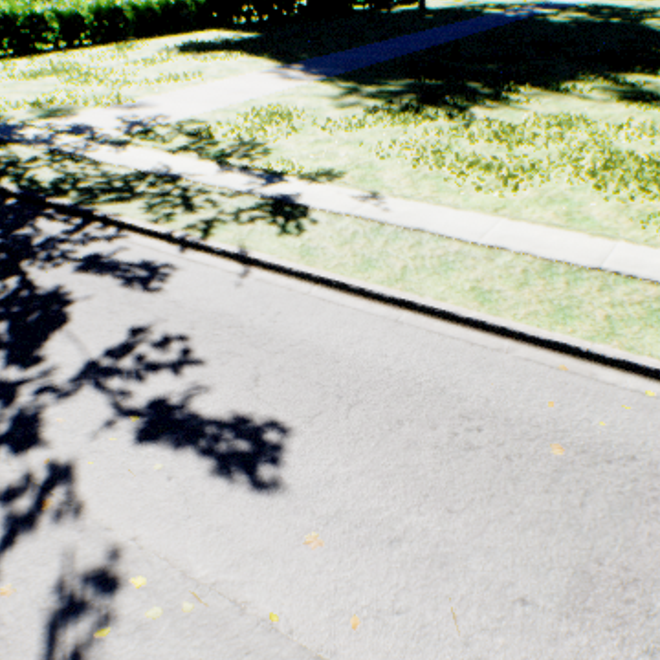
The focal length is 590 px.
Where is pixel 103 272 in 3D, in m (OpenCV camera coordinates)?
(-3.18, -0.76, 8.50)

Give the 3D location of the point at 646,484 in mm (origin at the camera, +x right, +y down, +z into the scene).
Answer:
(2647, 1306, 4721)

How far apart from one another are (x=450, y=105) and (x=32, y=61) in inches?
701

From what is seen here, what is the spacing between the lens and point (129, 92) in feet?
65.7

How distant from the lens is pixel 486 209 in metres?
10.4

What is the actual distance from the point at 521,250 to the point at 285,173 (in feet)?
17.4

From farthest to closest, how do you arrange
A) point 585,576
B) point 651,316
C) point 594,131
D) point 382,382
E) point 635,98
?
1. point 635,98
2. point 594,131
3. point 651,316
4. point 382,382
5. point 585,576

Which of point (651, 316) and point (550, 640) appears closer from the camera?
point (550, 640)

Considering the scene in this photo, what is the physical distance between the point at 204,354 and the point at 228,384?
668 mm

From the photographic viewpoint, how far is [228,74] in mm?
22812

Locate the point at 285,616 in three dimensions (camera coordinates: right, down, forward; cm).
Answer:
(-30, 194, 375)

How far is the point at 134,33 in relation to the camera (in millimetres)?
34688

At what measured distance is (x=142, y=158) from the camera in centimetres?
1306

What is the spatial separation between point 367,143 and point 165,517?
1144 cm

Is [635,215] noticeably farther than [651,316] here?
Yes

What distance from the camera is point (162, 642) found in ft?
11.9

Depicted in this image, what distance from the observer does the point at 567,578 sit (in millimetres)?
3947

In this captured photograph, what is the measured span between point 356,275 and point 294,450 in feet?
11.1

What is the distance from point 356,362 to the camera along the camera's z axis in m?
6.41

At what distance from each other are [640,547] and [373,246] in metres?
5.69

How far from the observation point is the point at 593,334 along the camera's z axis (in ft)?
21.6

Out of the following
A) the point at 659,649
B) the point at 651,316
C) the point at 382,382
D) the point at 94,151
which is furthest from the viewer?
the point at 94,151

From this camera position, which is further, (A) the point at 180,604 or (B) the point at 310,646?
(A) the point at 180,604
